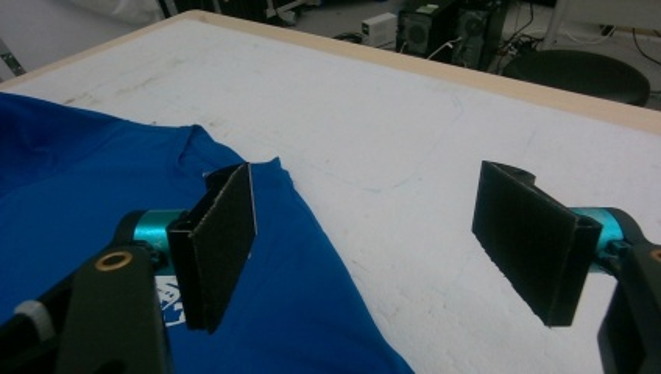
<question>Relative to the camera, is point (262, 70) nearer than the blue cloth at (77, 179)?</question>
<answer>No</answer>
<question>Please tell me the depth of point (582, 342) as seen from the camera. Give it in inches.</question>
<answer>Its depth is about 7.4 inches.</answer>
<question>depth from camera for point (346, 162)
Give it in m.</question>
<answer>Estimated at 0.315 metres.</answer>
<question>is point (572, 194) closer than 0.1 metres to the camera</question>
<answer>No</answer>
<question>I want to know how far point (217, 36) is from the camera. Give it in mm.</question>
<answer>About 589 millimetres from the camera.</answer>
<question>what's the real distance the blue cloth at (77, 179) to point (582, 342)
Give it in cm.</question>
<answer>roughly 42.6 centimetres</answer>
